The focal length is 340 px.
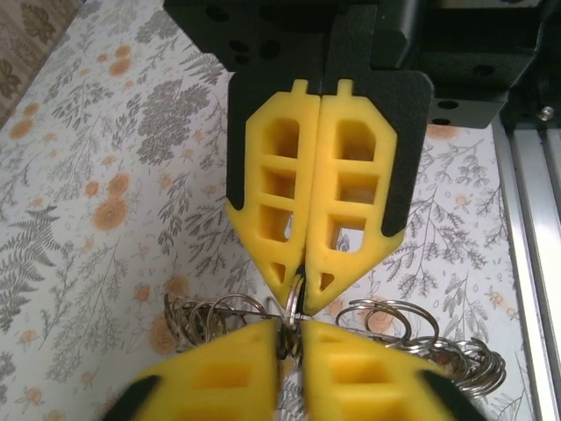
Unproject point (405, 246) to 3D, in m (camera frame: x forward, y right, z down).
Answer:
(0.324, 0.116, 0.034)

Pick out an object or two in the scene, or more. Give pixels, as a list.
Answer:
- keyring [236,312]

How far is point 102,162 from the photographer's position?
18.13 inches

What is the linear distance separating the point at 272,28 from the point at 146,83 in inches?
19.58

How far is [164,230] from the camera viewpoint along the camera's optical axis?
38.8cm

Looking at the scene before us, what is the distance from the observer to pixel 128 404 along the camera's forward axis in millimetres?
58

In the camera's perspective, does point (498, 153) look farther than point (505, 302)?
Yes

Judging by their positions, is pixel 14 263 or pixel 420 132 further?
pixel 14 263

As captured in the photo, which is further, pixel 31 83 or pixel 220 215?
pixel 31 83

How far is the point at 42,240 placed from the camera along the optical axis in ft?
1.371

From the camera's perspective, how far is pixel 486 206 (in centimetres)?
32.6

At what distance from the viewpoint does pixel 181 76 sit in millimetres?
511

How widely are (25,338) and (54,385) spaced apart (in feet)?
0.227

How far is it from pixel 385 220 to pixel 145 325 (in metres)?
0.322

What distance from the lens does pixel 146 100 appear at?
0.502 metres

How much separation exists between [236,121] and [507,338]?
29.3 cm

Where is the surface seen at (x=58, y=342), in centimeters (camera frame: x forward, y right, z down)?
(35.0, -23.3, 13.6)

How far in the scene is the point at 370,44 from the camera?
3.12 inches
